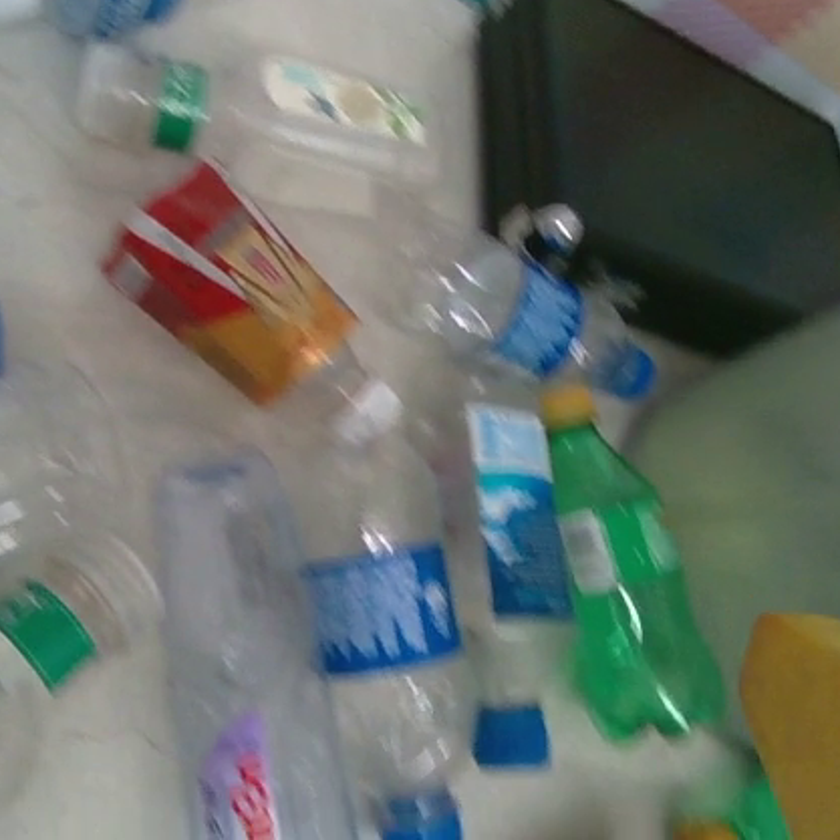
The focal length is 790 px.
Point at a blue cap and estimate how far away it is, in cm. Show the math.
Position in the image: (508, 730)
Endpoints: (476, 736), (546, 736)
Size in the image = 546 − 476 = 70 px
True size ≈ 2.8 cm
Distance from the camera = focal length × true size / size in the image = 790 × 2.8 / 70 = 31.6 cm
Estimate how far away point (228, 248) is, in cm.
29.9
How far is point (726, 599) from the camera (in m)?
0.353
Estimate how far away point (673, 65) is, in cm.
49.9
